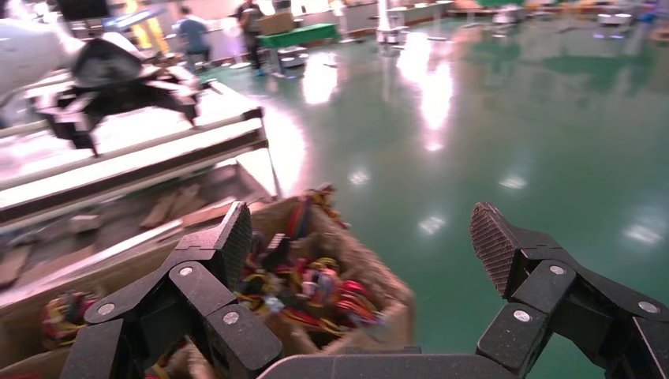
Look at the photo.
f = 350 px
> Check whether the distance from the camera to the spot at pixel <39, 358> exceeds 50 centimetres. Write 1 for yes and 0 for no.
0
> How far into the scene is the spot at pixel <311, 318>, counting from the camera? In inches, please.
~14.3 inches.
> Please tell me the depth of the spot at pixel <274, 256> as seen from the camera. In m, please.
~0.439 metres.
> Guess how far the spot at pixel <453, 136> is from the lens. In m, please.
~2.711 metres.
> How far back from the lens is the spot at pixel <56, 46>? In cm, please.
~50.2 centimetres.
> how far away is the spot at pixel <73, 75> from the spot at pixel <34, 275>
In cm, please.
~135.0 centimetres.
